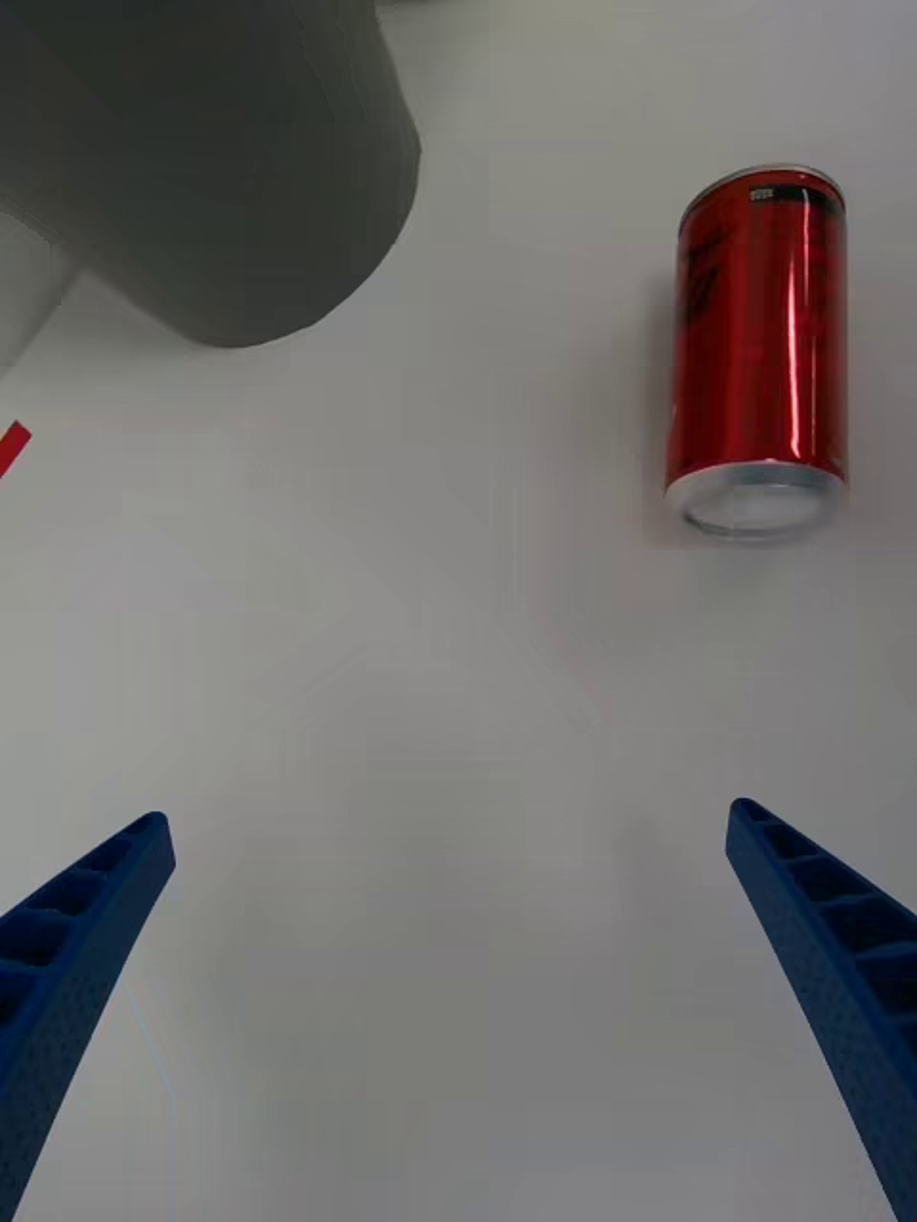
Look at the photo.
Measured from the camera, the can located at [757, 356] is 21 cm away.
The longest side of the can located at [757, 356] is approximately 11 cm.
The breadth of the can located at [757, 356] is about 5 cm.
